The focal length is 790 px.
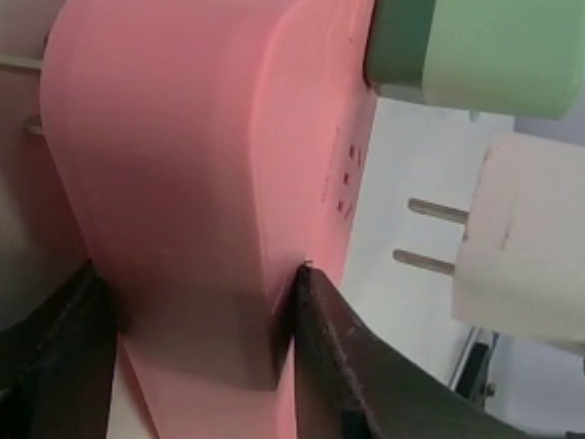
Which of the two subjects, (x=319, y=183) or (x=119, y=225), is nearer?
(x=119, y=225)

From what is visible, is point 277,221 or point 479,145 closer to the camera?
point 277,221

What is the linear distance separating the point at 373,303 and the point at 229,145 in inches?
9.92

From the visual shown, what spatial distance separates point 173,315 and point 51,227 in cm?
2.8

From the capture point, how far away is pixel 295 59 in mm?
110

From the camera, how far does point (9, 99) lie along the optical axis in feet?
0.41

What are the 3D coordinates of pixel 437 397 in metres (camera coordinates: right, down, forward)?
(0.016, 0.019, 0.087)

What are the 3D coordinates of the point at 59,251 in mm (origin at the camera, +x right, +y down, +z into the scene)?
(-44, 6, 144)

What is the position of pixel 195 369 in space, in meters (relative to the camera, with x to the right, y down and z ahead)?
(-0.019, 0.028, 0.150)

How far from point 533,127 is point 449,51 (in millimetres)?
564

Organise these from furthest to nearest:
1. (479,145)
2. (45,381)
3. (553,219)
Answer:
(479,145), (553,219), (45,381)

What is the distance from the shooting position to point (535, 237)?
5.66 inches

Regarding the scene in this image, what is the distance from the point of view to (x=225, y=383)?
15.1 centimetres

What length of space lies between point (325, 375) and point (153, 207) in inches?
1.42

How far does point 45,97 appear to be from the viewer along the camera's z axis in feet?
0.33

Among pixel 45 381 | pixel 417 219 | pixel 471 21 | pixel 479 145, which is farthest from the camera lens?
pixel 479 145

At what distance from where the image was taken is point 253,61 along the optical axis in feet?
0.32

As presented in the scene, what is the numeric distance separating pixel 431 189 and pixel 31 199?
29.7cm

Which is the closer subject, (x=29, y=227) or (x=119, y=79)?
(x=119, y=79)

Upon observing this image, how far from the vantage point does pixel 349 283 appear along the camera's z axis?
0.31m

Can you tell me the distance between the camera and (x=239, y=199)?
0.11 metres

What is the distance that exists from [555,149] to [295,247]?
54mm

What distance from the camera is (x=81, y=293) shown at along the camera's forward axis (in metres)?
0.12
